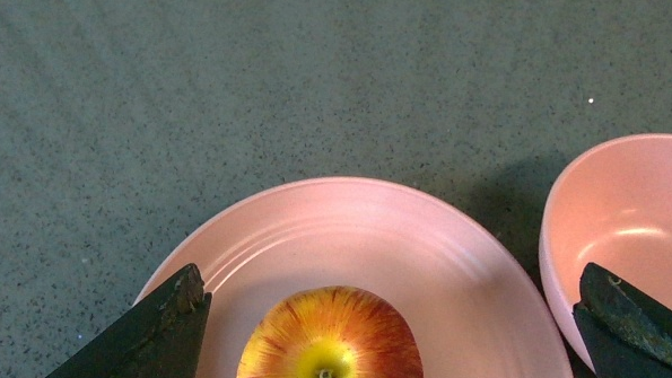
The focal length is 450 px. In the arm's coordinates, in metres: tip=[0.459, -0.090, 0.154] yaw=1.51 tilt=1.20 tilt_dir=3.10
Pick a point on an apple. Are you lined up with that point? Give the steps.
Apple: at (331, 369)
Going straight down, the gripper lands at: (375, 359)
Offset right in the picture ≈ -0.015 m
Offset up in the picture ≈ -0.003 m
Picture right, in the arm's axes = (cos(yaw), sin(yaw)) = (cos(1.51), sin(1.51)) = (0.061, 0.998)
Picture up, in the arm's axes = (-sin(yaw), cos(yaw)) = (-0.998, 0.061)
Move = offset right * picture right + offset up * picture up = -0.015 * (0.061, 0.998) + (-0.003) * (-0.998, 0.061) = (0.002, -0.015) m
New position = tip + move = (0.459, -0.090) + (0.002, -0.015) = (0.461, -0.105) m
Distance to move = sqrt(0.002^2 + (-0.015)^2) = 0.015 m
Lined up (within 0.02 m)? 0.015 < 0.02, so yes
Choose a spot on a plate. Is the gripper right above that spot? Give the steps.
Plate: at (383, 237)
Going straight down, the gripper lands at: (375, 359)
Offset right in the picture ≈ 0.009 m
Offset up in the picture ≈ 0.079 m
Picture right, in the arm's axes = (cos(yaw), sin(yaw)) = (cos(1.51), sin(1.51)) = (0.061, 0.998)
Picture up, in the arm's axes = (-sin(yaw), cos(yaw)) = (-0.998, 0.061)
Move = offset right * picture right + offset up * picture up = 0.009 * (0.061, 0.998) + 0.079 * (-0.998, 0.061) = (-0.078, 0.014) m
New position = tip + move = (0.459, -0.090) + (-0.078, 0.014) = (0.381, -0.076) m
Distance to move = sqrt((-0.078)^2 + 0.014^2) = 0.079 m
Lined up (within 0.02 m)? 0.079 >= 0.02, so no
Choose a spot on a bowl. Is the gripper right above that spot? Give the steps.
Bowl: at (625, 208)
Going straight down, the gripper lands at: (375, 359)
Offset right in the picture ≈ 0.140 m
Offset up in the picture ≈ 0.092 m
Picture right, in the arm's axes = (cos(yaw), sin(yaw)) = (cos(1.51), sin(1.51)) = (0.061, 0.998)
Picture up, in the arm's axes = (-sin(yaw), cos(yaw)) = (-0.998, 0.061)
Move = offset right * picture right + offset up * picture up = 0.140 * (0.061, 0.998) + 0.092 * (-0.998, 0.061) = (-0.083, 0.145) m
New position = tip + move = (0.459, -0.090) + (-0.083, 0.145) = (0.376, 0.055) m
Distance to move = sqrt((-0.083)^2 + 0.145^2) = 0.167 m
Lined up (within 0.02 m)? 0.167 >= 0.02, so no
